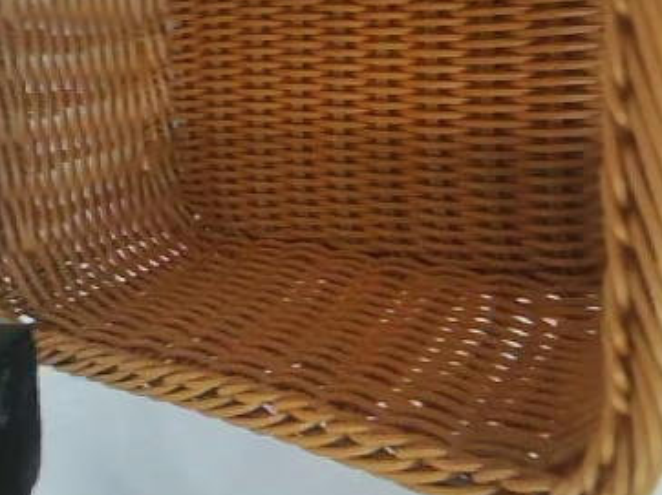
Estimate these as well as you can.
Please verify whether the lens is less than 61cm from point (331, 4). yep
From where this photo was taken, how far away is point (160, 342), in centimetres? Around 33.4cm.
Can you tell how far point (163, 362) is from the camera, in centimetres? Close to 31.7cm.
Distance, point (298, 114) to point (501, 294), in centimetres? Roughly 11.3cm in a straight line.
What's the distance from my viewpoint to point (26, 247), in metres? Roughly 0.379m from the viewpoint.
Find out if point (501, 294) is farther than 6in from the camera yep
